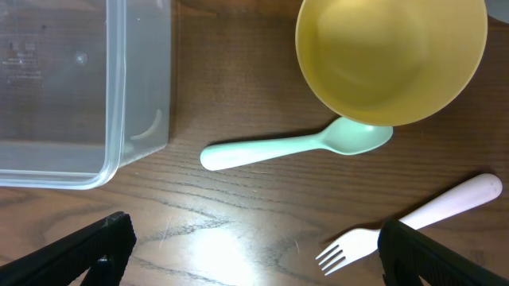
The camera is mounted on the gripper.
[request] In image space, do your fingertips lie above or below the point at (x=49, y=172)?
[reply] Below.
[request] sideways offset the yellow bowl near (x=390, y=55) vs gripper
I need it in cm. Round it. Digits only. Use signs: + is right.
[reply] 11
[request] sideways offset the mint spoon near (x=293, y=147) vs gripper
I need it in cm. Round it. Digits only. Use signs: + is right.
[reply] 3
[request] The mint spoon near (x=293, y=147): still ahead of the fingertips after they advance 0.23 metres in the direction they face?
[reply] No.
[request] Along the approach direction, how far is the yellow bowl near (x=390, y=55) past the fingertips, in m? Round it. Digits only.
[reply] 0.15
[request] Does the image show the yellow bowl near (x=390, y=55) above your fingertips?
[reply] Yes.
